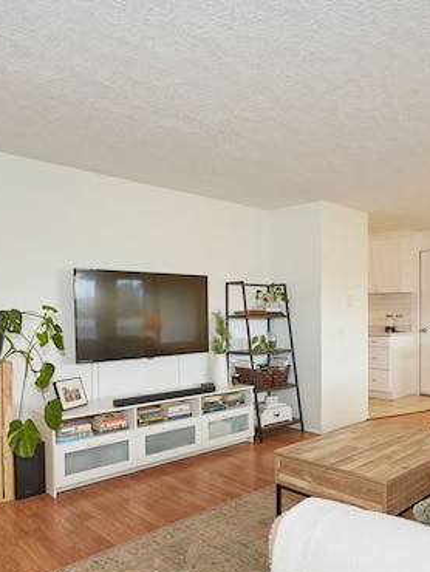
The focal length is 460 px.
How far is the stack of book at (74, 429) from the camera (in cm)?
311.3
